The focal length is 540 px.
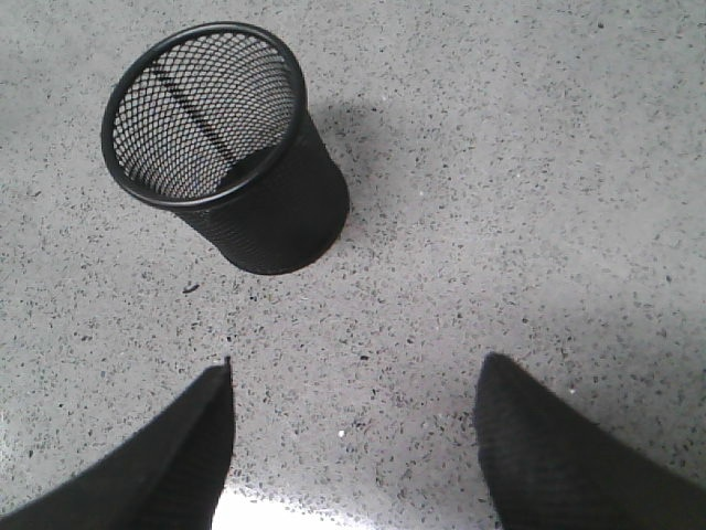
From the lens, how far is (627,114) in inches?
11.24

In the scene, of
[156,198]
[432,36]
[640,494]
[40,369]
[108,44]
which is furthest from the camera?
[108,44]

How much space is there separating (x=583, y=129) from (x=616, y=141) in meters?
0.02

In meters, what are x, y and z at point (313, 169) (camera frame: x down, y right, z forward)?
(-0.038, -0.020, 0.245)

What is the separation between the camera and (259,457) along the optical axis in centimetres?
26.1

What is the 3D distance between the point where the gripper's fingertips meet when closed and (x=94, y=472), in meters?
0.06

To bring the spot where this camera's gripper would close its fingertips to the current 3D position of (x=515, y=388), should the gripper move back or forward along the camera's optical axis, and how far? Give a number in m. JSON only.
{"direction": "back", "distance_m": 0.022}

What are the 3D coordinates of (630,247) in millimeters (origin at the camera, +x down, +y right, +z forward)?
(-3, 131, 260)

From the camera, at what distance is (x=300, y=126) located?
0.701 ft

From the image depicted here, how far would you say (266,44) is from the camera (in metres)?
0.24

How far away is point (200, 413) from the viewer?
0.09 metres

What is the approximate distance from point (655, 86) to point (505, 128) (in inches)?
3.11

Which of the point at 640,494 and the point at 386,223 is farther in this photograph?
the point at 386,223

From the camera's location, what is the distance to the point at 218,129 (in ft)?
0.96

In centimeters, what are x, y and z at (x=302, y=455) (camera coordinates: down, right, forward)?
(9.5, -2.6, 25.7)

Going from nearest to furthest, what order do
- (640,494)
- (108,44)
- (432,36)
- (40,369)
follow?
(640,494), (40,369), (432,36), (108,44)

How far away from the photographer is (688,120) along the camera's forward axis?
10.90 inches

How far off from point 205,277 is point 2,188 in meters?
0.17

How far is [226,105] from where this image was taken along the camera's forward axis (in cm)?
28.1

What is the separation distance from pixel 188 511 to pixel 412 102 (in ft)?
0.90

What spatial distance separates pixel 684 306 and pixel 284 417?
0.633 feet

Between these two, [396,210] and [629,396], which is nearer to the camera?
[629,396]

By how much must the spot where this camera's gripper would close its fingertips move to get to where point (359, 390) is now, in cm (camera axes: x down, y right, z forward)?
(3.5, 0.0, 14.6)

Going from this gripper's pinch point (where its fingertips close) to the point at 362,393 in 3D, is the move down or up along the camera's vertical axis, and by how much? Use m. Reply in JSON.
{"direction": "down", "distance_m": 0.036}

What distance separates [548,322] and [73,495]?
225 millimetres

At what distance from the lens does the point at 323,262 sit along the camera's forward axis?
0.29 m

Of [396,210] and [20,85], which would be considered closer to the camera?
[396,210]
